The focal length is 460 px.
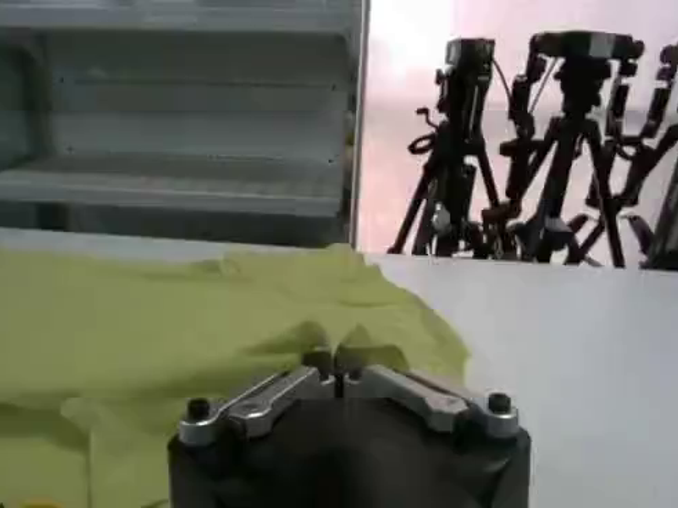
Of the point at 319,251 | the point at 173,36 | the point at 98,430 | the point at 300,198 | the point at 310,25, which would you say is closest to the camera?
the point at 98,430

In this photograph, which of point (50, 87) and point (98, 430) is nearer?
point (98, 430)

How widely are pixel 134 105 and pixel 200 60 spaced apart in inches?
9.33

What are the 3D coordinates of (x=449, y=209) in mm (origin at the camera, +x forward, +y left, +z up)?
(983, -233, 95)

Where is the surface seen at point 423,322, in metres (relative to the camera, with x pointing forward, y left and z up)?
(0.395, -0.072, -0.059)

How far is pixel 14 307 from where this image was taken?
387 millimetres

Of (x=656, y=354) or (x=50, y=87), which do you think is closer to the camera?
(x=656, y=354)

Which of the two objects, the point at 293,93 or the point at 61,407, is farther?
the point at 293,93

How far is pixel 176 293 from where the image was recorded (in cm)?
42.7

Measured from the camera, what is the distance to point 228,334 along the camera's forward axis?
0.364 meters

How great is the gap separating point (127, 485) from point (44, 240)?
0.416 meters

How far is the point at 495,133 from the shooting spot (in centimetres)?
139.4

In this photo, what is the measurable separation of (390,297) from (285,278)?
10.9cm

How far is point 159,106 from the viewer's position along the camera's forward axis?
4.190ft

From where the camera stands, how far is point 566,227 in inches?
45.62

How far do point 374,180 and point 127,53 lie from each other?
768mm

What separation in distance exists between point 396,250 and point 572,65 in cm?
63.3

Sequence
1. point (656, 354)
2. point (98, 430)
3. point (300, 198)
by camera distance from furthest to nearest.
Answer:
point (300, 198) → point (656, 354) → point (98, 430)

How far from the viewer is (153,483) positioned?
0.230 metres

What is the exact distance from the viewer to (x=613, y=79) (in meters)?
1.129

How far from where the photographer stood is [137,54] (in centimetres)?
123.3

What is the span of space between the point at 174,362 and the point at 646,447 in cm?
30.9

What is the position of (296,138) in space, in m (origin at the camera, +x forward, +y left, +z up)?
(1.287, 0.122, 0.322)
